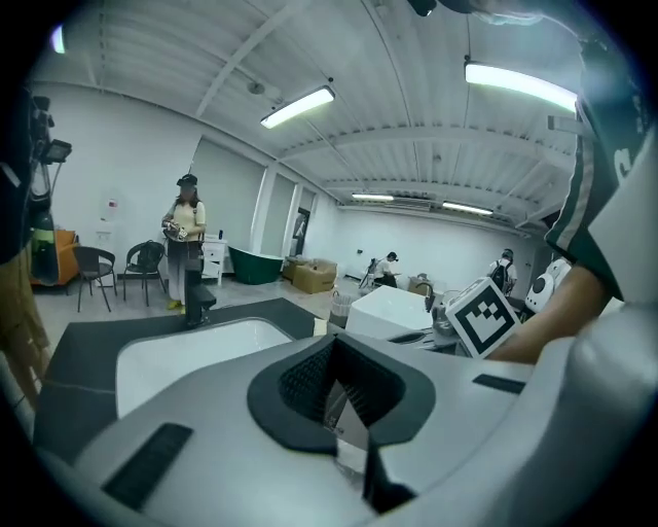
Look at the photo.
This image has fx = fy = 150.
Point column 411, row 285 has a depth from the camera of 3861 millimeters.
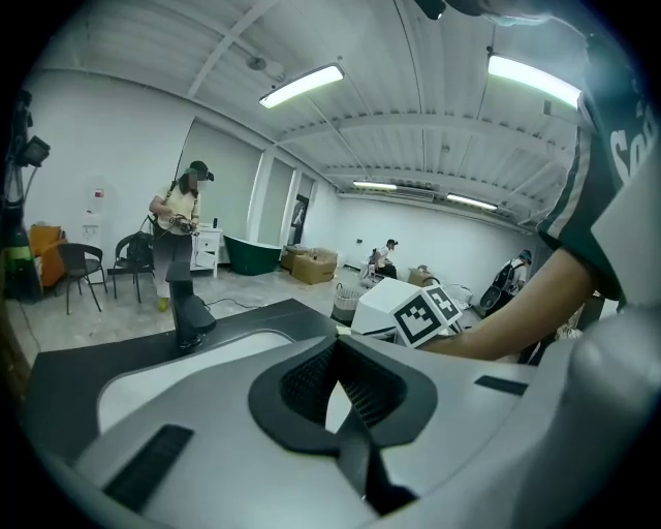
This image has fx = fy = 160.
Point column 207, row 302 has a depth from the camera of 1530 millimeters.
